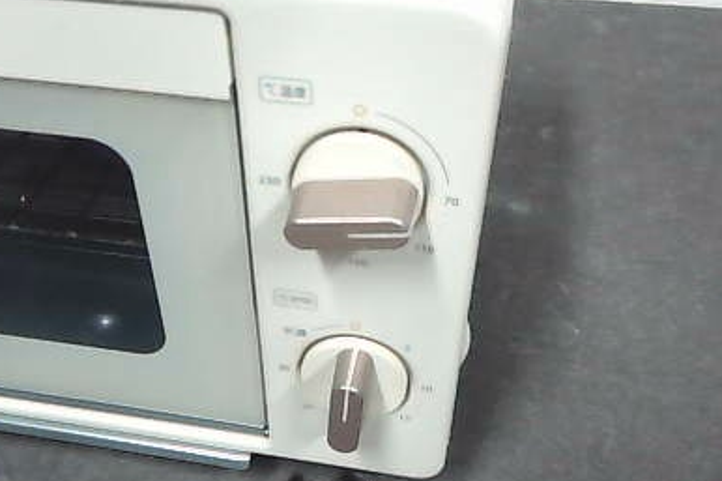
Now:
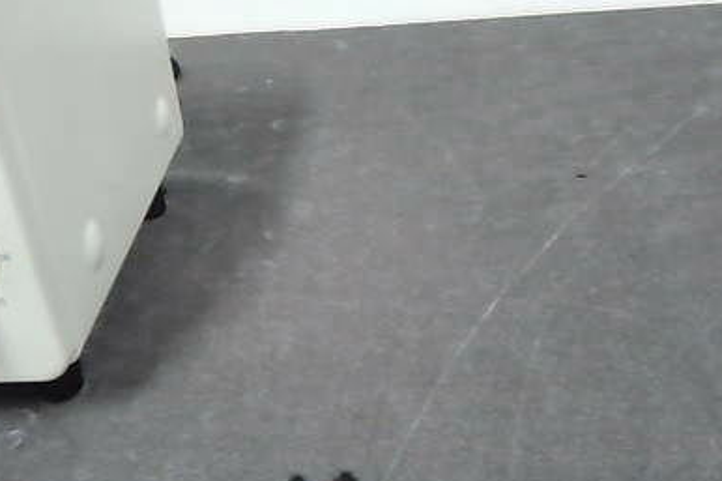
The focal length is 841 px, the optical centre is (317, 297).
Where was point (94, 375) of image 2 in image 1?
hidden
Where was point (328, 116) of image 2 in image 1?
[601, 131]
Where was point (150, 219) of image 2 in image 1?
hidden
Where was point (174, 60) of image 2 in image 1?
hidden
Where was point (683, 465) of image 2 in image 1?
out of view
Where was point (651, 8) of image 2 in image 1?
out of view
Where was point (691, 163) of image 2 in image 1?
out of view
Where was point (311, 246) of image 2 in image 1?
[613, 311]
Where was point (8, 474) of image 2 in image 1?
out of view
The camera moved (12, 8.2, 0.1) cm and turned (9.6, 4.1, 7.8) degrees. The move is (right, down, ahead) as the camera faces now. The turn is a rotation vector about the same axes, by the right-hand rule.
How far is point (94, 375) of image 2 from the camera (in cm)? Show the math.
Same point in image 1: hidden, so can't triangulate
Depth by eye ≈ 33.5 cm
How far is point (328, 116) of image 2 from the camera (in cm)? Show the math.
Same point in image 1: (601, 131)
Lens distortion: small
With the camera's turn undone = (601, 131) rotated by (-9.6, -4.1, -7.8) degrees = (516, 244)
Parallax in x = 516 - 328 = 188 px
Pixels from centre = 516 - 317 = 199 px
Depth = (focal length * move right - pixels from centre * move ahead) / parallax = (841 * 12 - 199 * 0.1) / 188 = (10092 - 19.9) / 188 = 10072.1 / 188 = 53.6 cm
